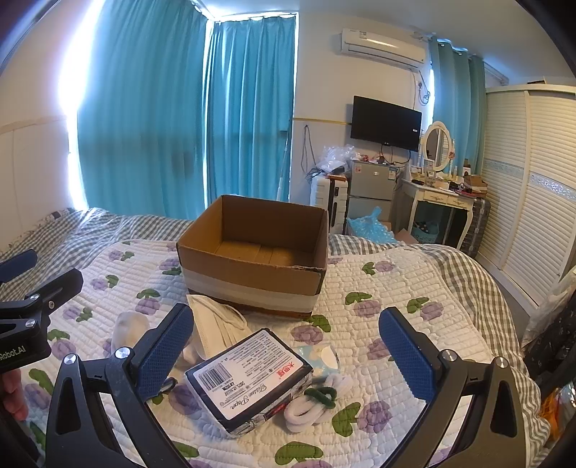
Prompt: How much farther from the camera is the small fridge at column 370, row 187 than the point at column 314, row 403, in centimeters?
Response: 152 cm.

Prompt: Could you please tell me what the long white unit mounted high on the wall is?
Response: It is an air conditioner.

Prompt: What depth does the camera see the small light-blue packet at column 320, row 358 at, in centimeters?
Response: 26 cm.

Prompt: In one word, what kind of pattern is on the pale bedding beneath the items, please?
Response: Floral

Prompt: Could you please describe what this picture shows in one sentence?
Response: A bedroom is seen from behind a black gripper, with an open brown box and several small items on a bed, and curtains, a screen and furniture in the background.

